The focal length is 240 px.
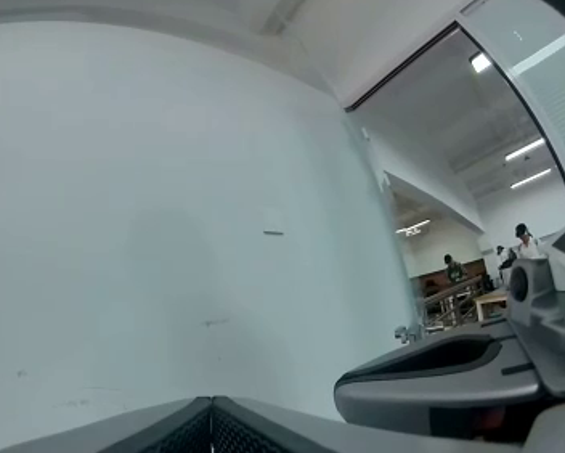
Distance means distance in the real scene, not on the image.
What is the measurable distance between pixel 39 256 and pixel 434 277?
7.088 metres

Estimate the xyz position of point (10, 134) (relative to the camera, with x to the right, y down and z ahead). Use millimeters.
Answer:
(-720, -325, 415)

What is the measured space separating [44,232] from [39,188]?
12.8cm

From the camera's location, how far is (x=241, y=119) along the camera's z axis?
40.19 inches

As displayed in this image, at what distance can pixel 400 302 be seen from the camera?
129.3 cm

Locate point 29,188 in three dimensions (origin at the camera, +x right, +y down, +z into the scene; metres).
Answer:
(-0.614, -0.139, 0.411)

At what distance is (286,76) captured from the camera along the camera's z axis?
1503 mm

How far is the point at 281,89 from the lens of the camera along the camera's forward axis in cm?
137.2

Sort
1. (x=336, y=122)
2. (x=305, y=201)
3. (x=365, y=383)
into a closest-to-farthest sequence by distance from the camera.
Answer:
1. (x=365, y=383)
2. (x=305, y=201)
3. (x=336, y=122)

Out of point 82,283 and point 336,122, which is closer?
point 82,283

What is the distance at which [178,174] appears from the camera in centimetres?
71.6

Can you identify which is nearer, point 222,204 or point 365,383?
point 365,383

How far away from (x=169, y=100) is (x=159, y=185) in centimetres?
39.7

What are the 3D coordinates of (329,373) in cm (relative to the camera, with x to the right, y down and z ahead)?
(19.6, 51.2, 78.7)

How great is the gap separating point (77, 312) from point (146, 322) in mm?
168

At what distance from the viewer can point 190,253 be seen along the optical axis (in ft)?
2.077

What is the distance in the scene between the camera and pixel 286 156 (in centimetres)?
110.0

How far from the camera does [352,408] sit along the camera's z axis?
4.32 inches

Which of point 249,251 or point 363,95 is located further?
point 363,95

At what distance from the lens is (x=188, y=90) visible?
90.8 cm

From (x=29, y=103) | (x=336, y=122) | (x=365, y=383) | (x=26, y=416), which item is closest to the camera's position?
(x=365, y=383)

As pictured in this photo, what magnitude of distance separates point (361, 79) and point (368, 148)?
0.554m

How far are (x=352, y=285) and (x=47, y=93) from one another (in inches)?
53.07
